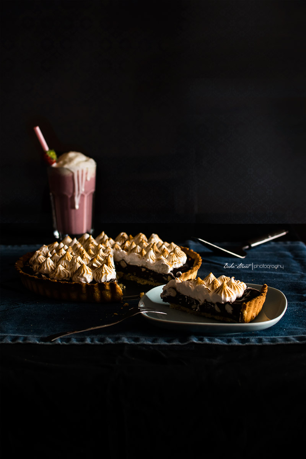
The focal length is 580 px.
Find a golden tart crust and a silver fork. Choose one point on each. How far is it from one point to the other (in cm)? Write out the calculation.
Golden tart crust: at (91, 287), depth ~ 75.6 cm
Silver fork: at (122, 318), depth ~ 67.9 cm
Difference in the image plane ~ 5.3 cm
Depth difference = 75.6 - 67.9 = 7.7 cm
Total distance = sqrt(difference in the image plane**2 + depth difference**2) = sqrt(5.3**2 + 7.7**2) = 9.3 cm
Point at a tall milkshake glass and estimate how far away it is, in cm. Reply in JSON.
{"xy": [72, 194], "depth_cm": 105.5}
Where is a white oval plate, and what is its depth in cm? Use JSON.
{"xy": [213, 325], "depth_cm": 64.6}
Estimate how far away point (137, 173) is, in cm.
104.4
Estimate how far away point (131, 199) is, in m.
1.040
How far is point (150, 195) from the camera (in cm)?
101.3
